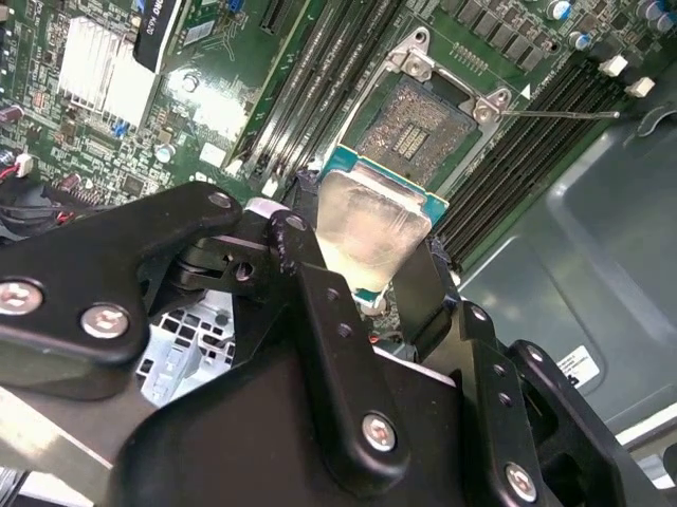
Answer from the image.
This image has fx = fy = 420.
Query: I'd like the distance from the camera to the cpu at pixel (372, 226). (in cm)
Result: 14.6
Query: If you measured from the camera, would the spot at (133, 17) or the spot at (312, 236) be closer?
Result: spot at (312, 236)
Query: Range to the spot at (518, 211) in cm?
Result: 26.7
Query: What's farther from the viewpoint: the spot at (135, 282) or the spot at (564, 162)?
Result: spot at (564, 162)
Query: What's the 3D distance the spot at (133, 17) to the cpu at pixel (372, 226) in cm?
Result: 16.8
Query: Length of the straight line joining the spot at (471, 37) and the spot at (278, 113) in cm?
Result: 10.7
